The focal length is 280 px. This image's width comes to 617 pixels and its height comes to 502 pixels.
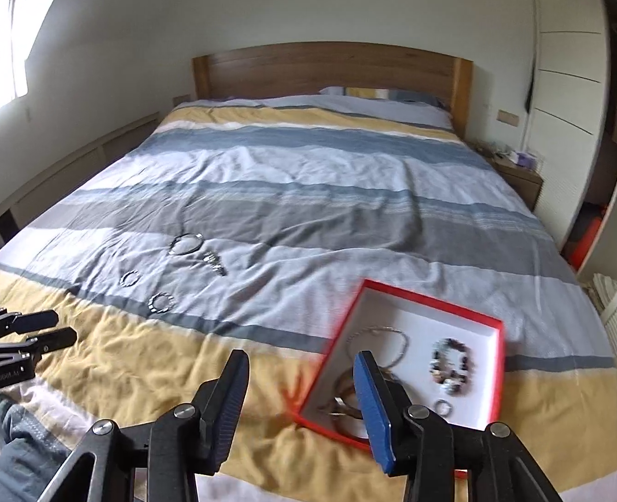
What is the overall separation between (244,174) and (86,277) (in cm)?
49.9

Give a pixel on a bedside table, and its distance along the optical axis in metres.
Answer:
(520, 177), 1.305 metres

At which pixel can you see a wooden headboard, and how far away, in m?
(331, 70), 1.527 m

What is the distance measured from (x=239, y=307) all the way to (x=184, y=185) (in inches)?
20.08

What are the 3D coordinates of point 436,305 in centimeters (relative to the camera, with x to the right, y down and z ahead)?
(16.8, 6.8, 34.0)

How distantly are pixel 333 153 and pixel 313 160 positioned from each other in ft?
0.323

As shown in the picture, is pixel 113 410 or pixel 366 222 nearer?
pixel 113 410

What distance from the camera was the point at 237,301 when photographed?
0.395 m

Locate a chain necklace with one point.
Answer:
(381, 339)

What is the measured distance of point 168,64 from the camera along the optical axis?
1.645m

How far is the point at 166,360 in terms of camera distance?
0.313m

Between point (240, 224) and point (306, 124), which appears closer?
point (240, 224)

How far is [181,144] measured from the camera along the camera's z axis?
45.12 inches

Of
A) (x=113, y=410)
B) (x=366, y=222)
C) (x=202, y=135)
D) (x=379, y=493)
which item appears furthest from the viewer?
(x=202, y=135)

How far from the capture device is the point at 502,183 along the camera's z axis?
76.1 centimetres

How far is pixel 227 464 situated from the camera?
0.706 ft

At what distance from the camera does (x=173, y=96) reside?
1844 millimetres

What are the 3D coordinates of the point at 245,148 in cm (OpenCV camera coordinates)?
(-22.5, -37.8, 97.4)

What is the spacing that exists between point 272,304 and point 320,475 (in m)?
0.236

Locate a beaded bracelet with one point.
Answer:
(452, 364)

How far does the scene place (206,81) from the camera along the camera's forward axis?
1.697 m
